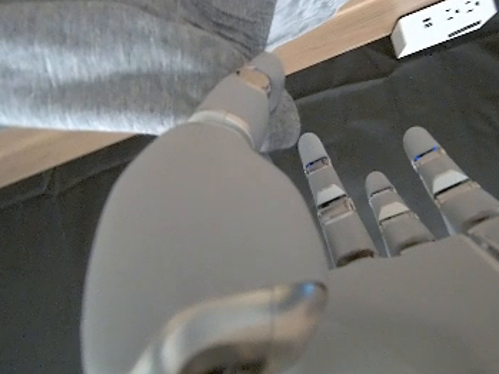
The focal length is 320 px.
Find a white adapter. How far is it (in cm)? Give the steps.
Position in the image: (448, 19)
Opposite edges: (436, 4), (450, 39)
Apparent size = √((450 − 436)² + (39 − 4)²) = 38 px
Real size ≈ 6.3 cm
Distance from the camera = focal length × real size / apparent size = 320 × 6.3 / 38 = 53.1 cm
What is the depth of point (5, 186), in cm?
79.3
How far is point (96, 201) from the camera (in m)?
0.74
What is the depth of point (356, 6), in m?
0.45
